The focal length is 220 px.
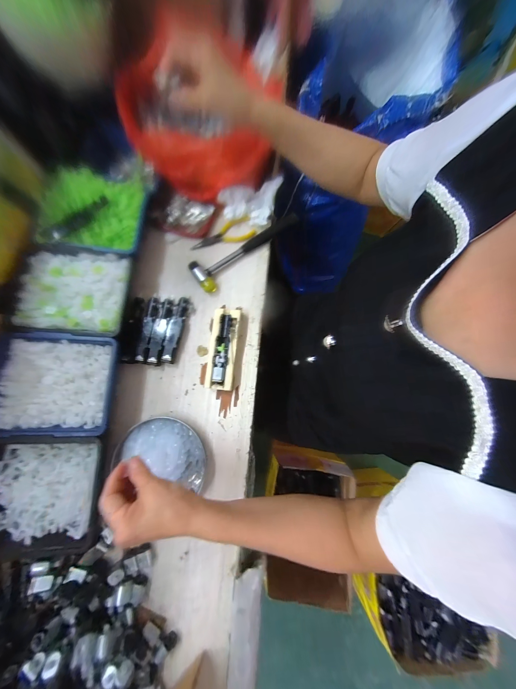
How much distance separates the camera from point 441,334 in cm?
19.0

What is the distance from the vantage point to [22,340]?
33.0 centimetres

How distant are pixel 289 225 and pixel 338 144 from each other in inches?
5.65

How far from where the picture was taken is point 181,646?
0.31 metres

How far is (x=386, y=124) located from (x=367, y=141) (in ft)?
0.43

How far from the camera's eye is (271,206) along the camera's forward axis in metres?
0.43

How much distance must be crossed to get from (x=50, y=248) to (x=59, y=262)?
28mm

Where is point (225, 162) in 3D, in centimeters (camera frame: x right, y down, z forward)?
(-5.6, -31.1, 38.3)

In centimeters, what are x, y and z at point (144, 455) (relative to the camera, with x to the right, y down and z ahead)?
(-17.5, 17.2, 34.6)

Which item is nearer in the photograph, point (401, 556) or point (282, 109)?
point (401, 556)

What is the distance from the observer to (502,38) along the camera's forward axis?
3.214 feet

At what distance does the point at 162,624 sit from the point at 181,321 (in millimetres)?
447

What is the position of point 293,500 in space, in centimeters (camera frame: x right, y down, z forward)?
(4.6, 20.3, 29.2)

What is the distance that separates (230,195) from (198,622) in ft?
2.29

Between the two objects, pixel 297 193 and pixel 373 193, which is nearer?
pixel 373 193

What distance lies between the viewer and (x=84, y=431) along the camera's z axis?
1.073ft

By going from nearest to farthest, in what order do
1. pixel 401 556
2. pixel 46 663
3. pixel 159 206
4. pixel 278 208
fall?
1. pixel 401 556
2. pixel 46 663
3. pixel 159 206
4. pixel 278 208

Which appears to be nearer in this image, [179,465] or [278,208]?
[179,465]

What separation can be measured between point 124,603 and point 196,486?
0.17 metres

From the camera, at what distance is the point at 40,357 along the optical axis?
335mm

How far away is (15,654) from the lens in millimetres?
283

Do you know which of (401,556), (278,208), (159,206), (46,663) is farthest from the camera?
(278,208)

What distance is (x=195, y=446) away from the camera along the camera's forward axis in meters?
0.37
